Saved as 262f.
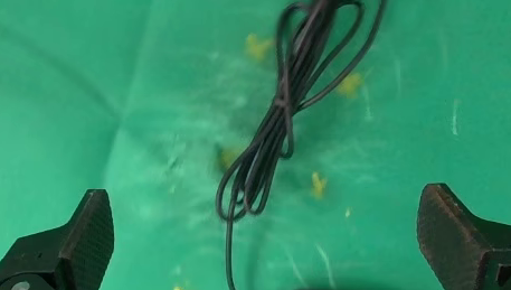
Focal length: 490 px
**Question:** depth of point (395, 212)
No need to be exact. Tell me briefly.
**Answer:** Point (395, 212) sits about 0.30 m away.

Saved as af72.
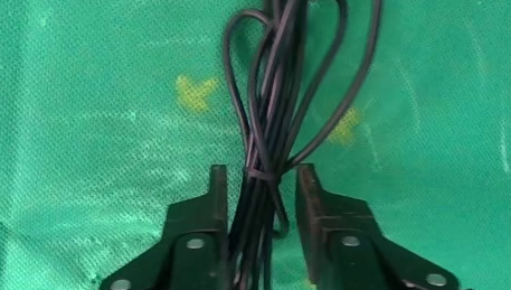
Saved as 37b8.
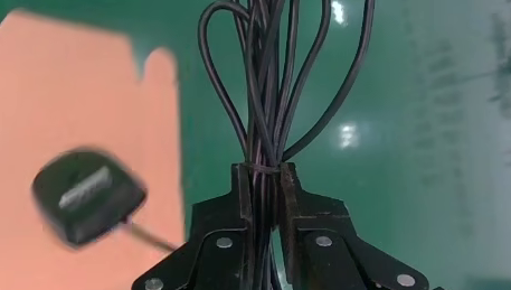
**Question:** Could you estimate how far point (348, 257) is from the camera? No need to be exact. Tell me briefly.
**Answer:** 0.11 m or so.

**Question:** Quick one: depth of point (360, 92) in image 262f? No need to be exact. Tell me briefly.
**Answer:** Its depth is about 0.28 m.

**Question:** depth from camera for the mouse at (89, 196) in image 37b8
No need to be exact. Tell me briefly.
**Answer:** It's about 0.53 m away.

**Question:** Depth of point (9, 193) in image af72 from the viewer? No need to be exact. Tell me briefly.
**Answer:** Close to 0.17 m.

